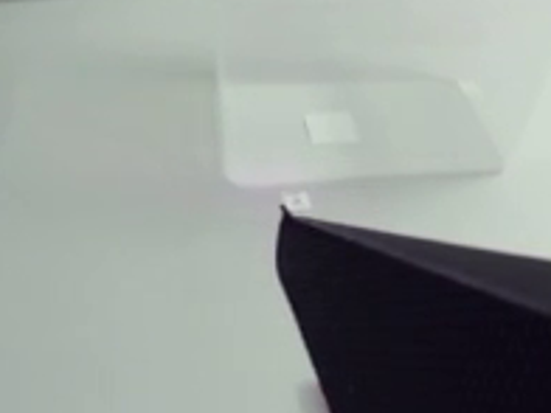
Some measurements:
Compute the depth of pixel column 425, row 66 in camera coordinates.
around 0.402 m
in the picture how much farther away pixel column 403, row 105 is than pixel column 141, row 344
around 0.068 m
Less than 0.5 m between the lens and pixel column 23, row 290? (yes/no)
yes
Estimate depth: pixel column 15, row 372.
around 0.334 m
Pixel column 136, row 125 is how far from the camera?
around 0.509 m
Depth estimate for pixel column 49, row 99, please.
around 0.527 m
What's the distance between pixel column 425, row 66 and pixel column 15, row 372?
around 0.311 m
Any idea how far pixel column 49, row 99 is from pixel column 136, row 125?
around 0.090 m
